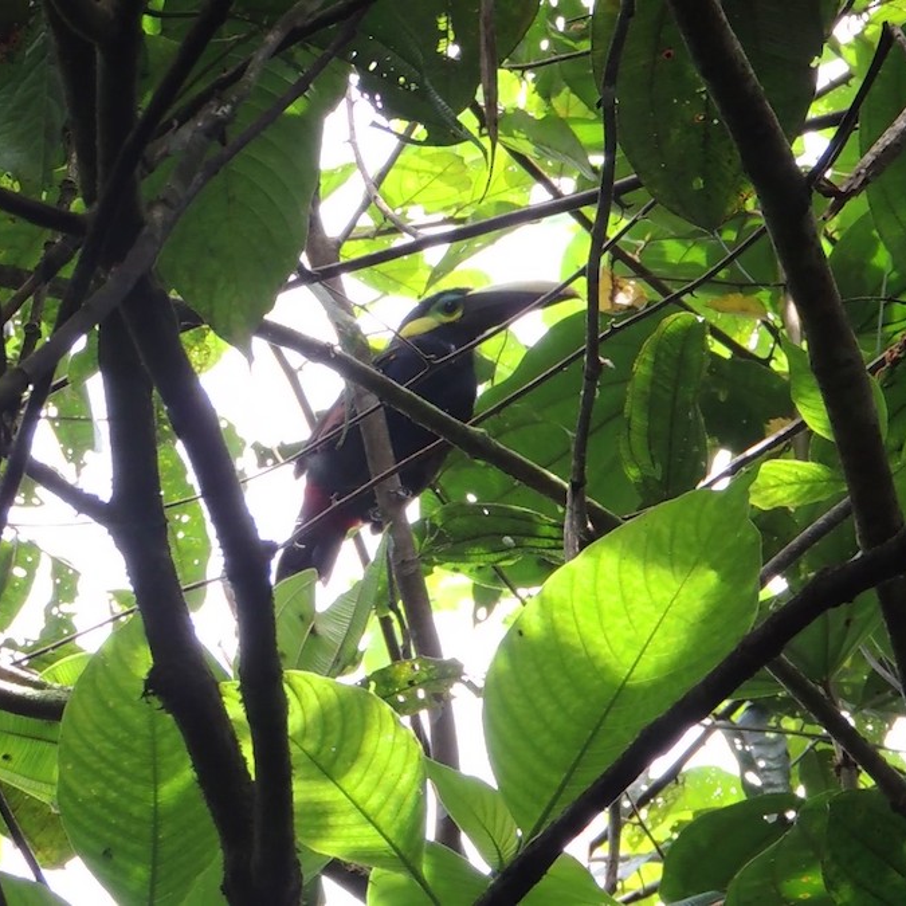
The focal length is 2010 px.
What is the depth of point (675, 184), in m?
0.814
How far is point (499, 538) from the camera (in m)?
0.885
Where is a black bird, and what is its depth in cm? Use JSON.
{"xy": [432, 381], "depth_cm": 151.8}
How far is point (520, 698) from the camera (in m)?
0.709
